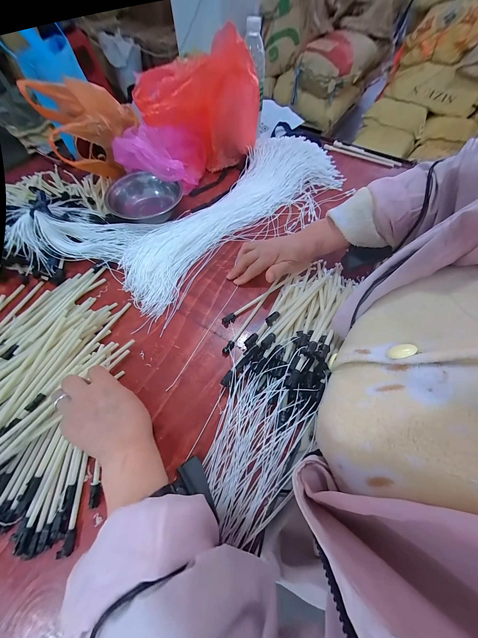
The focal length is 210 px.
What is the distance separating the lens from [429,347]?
6.64 inches

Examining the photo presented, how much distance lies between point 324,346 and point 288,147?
1.860ft

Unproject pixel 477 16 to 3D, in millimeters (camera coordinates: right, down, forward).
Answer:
(1509, -1913, 1359)

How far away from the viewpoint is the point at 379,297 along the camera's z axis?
23.6cm

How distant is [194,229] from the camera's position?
452 mm

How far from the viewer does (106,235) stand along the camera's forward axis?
0.426 metres

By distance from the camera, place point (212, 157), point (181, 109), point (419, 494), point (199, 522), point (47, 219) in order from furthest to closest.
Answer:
point (212, 157), point (181, 109), point (47, 219), point (199, 522), point (419, 494)

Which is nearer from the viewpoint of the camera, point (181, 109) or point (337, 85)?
point (181, 109)

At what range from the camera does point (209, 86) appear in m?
0.464

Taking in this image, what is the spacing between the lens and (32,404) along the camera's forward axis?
0.917 feet

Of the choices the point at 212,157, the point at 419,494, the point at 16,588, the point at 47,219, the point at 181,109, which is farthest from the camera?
the point at 212,157

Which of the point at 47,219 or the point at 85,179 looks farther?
the point at 85,179

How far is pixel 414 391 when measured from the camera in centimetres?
15.7

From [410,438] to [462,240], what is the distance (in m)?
0.161

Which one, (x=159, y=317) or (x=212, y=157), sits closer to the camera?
(x=159, y=317)

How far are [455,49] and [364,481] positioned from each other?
8.776 ft

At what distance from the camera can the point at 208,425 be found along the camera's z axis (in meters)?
0.302

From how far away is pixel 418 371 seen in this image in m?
0.165

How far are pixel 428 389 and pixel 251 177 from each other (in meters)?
0.554

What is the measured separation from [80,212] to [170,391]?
0.396m

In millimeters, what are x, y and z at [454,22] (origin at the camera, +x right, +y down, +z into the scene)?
(1397, -1923, 1392)

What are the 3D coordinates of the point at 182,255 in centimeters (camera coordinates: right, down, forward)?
(-11.3, -12.7, 43.0)

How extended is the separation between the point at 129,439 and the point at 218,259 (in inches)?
13.22
